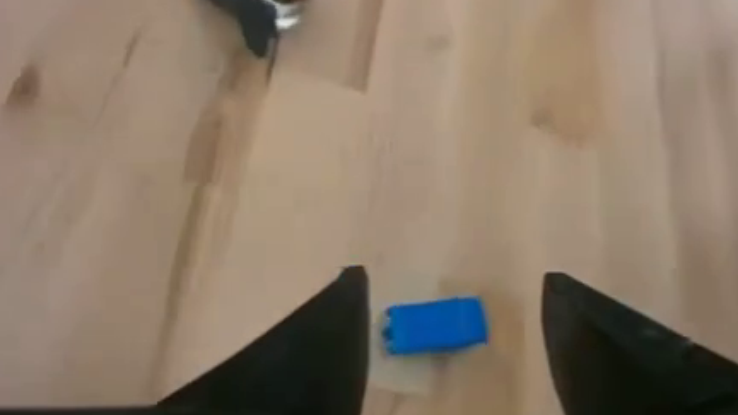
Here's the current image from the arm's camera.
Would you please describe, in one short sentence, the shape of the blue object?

The blue object is roughly a rectangular block.

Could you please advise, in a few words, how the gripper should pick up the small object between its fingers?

Grip gently by opposite sides.

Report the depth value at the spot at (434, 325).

22.7 cm

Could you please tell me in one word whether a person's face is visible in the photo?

No

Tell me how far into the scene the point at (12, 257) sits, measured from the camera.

20.5 cm

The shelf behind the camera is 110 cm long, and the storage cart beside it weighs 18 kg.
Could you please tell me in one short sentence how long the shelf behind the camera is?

The shelf behind the camera is 110 cm long.

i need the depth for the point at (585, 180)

31.8 cm

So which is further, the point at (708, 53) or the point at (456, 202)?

the point at (708, 53)

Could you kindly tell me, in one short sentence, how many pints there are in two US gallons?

There are 16 pints in two US gallons.

